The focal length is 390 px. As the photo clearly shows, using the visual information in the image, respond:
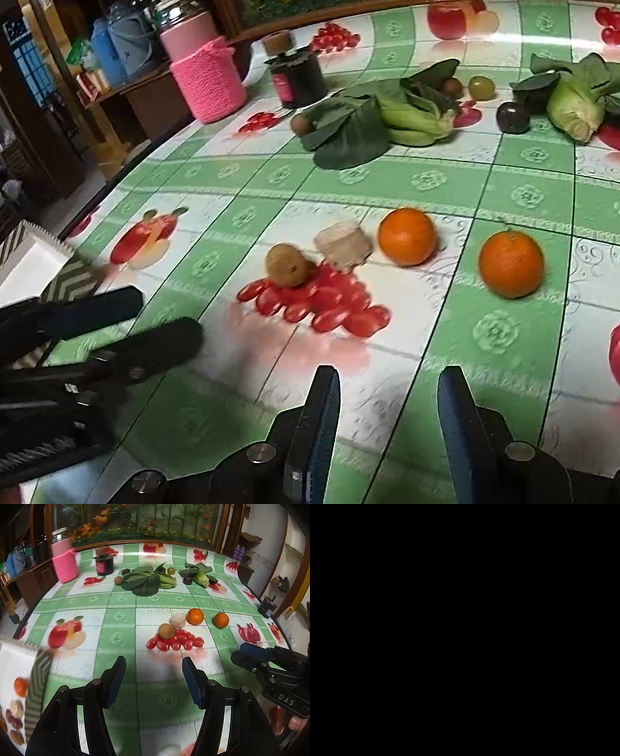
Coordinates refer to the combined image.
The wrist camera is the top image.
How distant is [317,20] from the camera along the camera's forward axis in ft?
3.654

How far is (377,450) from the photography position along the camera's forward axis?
0.140 metres

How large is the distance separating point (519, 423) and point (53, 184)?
399.9 centimetres

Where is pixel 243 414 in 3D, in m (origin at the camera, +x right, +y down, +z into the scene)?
(-0.034, 0.076, 0.174)

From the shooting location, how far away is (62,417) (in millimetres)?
89

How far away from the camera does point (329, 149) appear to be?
30.8cm

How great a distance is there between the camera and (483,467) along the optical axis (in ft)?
0.210

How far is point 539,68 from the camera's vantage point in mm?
268

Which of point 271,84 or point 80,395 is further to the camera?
point 271,84

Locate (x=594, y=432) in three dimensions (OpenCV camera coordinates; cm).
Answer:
(10.7, 7.0, 10.8)

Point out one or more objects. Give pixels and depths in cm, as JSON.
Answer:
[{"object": "dark plum", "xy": [512, 117], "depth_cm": 25.7}]

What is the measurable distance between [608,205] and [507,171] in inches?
2.83

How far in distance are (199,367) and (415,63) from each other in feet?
1.345

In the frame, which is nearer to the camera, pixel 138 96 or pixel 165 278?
pixel 165 278

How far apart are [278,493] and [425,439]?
0.291 feet

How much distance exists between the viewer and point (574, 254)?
0.169m

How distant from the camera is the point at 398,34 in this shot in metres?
0.443

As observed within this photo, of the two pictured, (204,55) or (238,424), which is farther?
(204,55)
